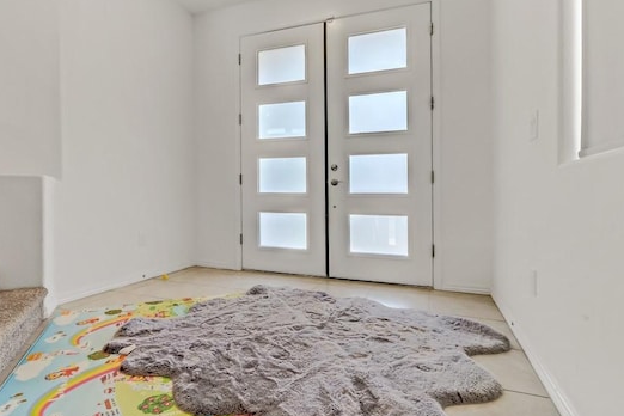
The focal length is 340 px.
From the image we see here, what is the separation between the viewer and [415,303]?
7.86 feet

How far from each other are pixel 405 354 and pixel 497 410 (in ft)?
1.32

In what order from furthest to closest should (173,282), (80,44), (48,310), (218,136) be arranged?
1. (218,136)
2. (173,282)
3. (80,44)
4. (48,310)

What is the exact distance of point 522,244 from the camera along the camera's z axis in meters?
1.73

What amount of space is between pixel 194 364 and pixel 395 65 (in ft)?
8.45

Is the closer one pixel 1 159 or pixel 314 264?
pixel 1 159

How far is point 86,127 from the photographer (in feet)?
7.97

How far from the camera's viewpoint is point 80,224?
7.95 feet

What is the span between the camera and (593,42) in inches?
41.6

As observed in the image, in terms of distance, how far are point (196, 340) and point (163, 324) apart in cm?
32

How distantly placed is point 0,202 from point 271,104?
84.7 inches

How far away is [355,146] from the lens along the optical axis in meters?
2.92

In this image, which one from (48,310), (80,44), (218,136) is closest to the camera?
(48,310)

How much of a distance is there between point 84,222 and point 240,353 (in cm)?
172

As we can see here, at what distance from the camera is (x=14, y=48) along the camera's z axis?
2.08 m

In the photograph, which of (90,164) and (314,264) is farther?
(314,264)

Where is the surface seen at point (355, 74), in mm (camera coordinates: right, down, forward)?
(376, -1161, 2879)

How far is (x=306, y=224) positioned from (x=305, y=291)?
29.7 inches

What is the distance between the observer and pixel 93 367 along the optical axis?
57.5 inches

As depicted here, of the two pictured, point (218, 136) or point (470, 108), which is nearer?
point (470, 108)

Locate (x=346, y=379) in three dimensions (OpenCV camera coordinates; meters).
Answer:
(0.13, 0.64, 1.31)

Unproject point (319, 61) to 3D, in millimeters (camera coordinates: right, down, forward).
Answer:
(68, -1329, 2985)

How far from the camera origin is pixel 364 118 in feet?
9.52
